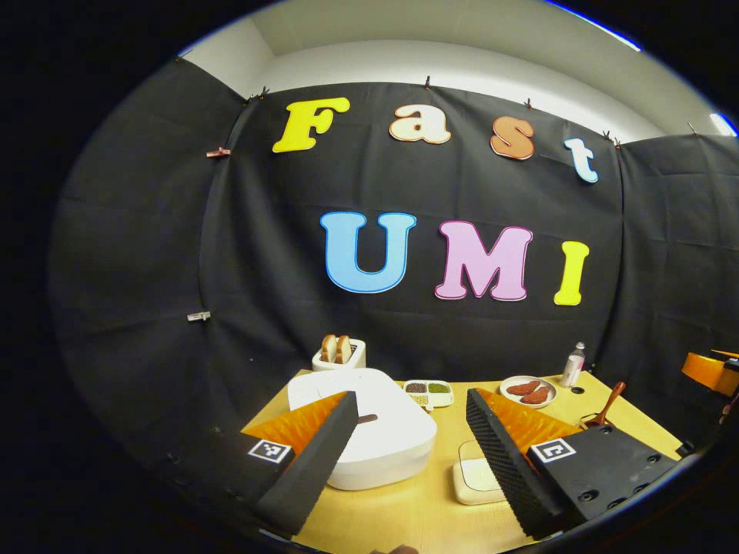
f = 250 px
<question>Could you estimate how far the spot at pixel (447, 378) is from the camera (m)?</question>
<answer>approx. 0.843 meters</answer>
<question>The spot at pixel (540, 265) closer than 2 meters to the lens? Yes or no?</question>
<answer>yes</answer>
<question>Ranking the spot at pixel (563, 435) and the spot at pixel (421, 245) by distance from the camera, which comes out farther?</question>
<answer>the spot at pixel (421, 245)</answer>
<question>How far away from the viewer does the spot at pixel (369, 268) sit (m)?</question>
<answer>approx. 0.862 meters</answer>
<question>Give me the range from the camera to the spot at pixel (243, 226). (in m)</question>
<answer>approx. 0.867 meters</answer>
<question>Tell me if the spot at pixel (294, 329) is nearer to the camera than 2 meters. Yes or no?</question>
<answer>yes</answer>
<question>Please compute the straight-line distance between the spot at pixel (243, 226) and the spot at pixel (294, 329). (in m)</question>
<answer>approx. 0.496 meters</answer>
